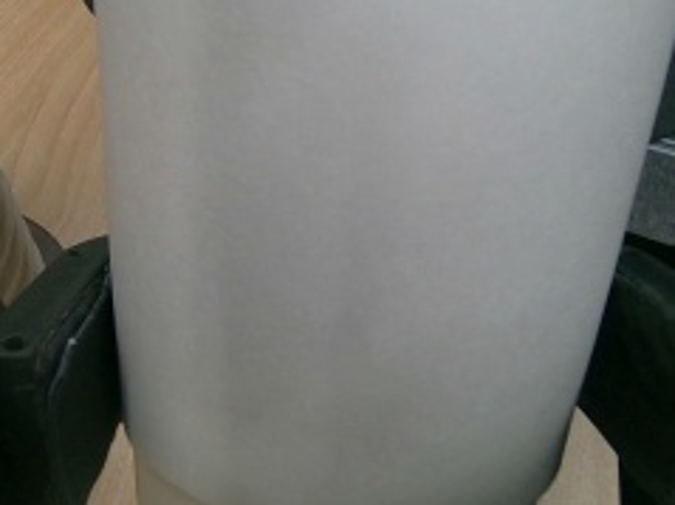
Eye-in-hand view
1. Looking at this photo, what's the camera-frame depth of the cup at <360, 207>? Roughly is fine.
approx. 6 cm
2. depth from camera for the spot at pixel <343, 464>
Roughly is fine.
approx. 7 cm
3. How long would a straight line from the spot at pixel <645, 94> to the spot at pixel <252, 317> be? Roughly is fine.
approx. 5 cm
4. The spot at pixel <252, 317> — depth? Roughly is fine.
approx. 6 cm
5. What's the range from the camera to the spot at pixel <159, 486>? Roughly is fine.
approx. 8 cm
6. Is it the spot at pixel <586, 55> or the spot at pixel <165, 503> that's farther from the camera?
the spot at pixel <165, 503>
